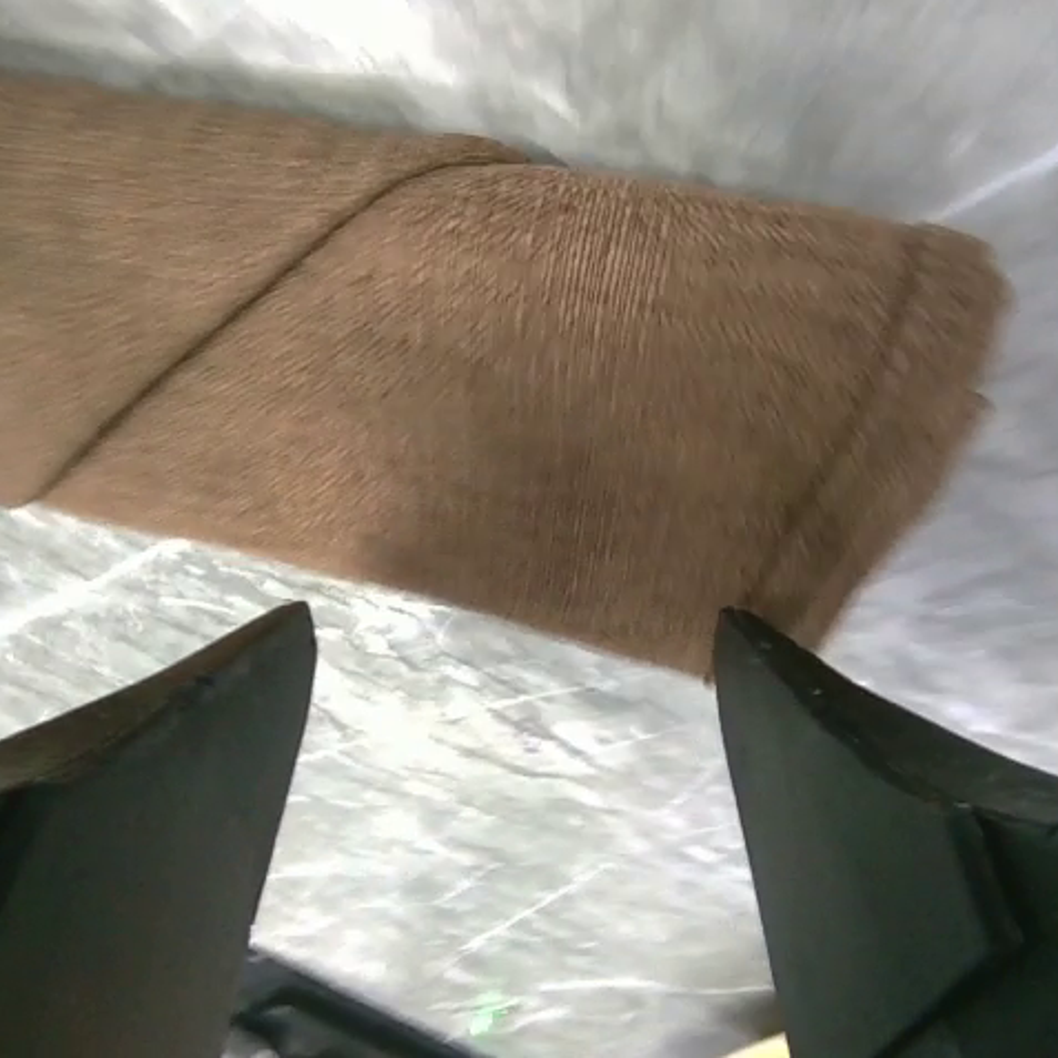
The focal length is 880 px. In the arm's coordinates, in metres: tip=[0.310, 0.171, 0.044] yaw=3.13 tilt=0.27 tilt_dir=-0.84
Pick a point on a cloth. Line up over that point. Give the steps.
Cloth: pixel (595, 409)
Spot straight below the gripper: (532, 555)
Gap right in the image ≈ 0.011 m
Gap up in the image ≈ 0.031 m
Image right, in the arm's axes = (cos(yaw), sin(yaw)) = (cos(3.13), sin(3.13)) = (-1.000, 0.012)
Image up, in the arm's axes = (-sin(yaw), cos(yaw)) = (-0.012, -1.000)
Move = gap right * image right + gap up * image up = 0.011 * (-1.000, 0.012) + 0.031 * (-0.012, -1.000) = (-0.011, -0.031) m
New position = tip + move = (0.310, 0.171) + (-0.011, -0.031) = (0.299, 0.140) m
Distance to move = sqrt((-0.011)^2 + (-0.031)^2) = 0.033 m
Lined up before the move (within 0.02 m)? 0.033 >= 0.02, so no
